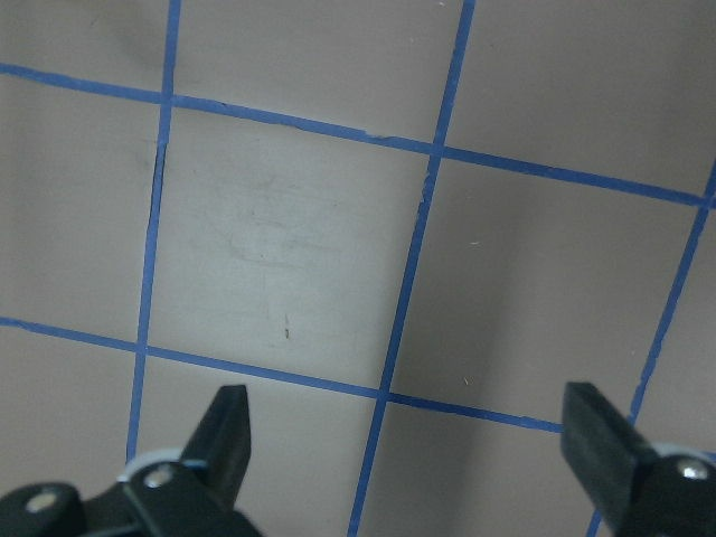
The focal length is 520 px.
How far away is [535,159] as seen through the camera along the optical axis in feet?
1.473

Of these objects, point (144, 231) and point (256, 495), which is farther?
point (256, 495)

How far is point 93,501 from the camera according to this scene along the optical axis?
101mm

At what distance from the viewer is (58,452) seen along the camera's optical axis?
1.765ft

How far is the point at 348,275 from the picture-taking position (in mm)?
481

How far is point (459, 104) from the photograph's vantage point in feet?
1.447

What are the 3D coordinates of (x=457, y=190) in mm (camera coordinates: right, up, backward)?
(79, 66, -458)

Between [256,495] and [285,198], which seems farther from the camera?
[256,495]

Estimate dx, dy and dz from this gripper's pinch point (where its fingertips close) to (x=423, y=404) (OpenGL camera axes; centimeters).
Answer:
(4.3, -9.5, -34.9)

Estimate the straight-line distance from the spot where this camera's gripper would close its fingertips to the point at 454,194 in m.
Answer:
0.323

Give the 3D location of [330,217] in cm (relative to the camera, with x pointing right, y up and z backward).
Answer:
(-3.3, 4.4, -46.9)

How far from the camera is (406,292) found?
482 millimetres

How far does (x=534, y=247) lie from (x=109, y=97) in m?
0.395

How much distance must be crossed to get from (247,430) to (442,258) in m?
0.348

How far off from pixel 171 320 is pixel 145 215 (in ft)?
0.334

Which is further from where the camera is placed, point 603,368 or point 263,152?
point 603,368

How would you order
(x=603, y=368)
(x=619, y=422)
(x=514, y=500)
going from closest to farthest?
1. (x=619, y=422)
2. (x=603, y=368)
3. (x=514, y=500)

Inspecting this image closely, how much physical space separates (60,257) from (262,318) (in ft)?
0.643

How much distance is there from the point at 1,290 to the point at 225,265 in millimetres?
220

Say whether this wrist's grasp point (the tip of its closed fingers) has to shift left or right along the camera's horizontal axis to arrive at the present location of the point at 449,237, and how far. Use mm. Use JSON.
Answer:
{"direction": "right", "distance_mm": 62}

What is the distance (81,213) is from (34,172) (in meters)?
0.053

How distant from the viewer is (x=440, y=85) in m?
0.438

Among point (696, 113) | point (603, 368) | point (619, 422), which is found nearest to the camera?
point (619, 422)

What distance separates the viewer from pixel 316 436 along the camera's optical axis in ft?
1.711

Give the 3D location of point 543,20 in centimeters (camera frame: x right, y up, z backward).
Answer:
(14.3, 19.9, -42.3)

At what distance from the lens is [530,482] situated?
0.524 m

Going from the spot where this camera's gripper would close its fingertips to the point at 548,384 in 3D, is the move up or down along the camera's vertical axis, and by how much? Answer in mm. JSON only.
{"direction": "down", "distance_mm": 73}
